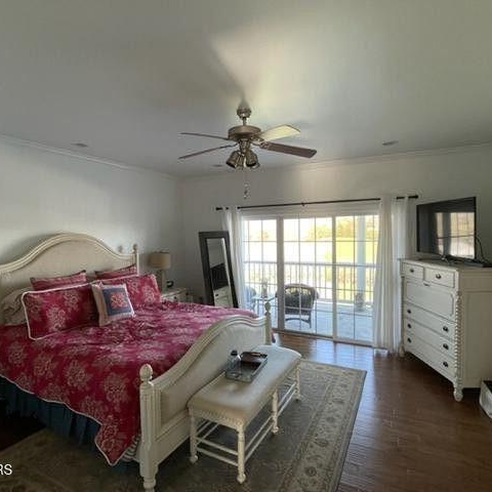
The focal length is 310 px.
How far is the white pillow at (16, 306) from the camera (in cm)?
284.8
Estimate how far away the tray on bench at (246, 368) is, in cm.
243.2
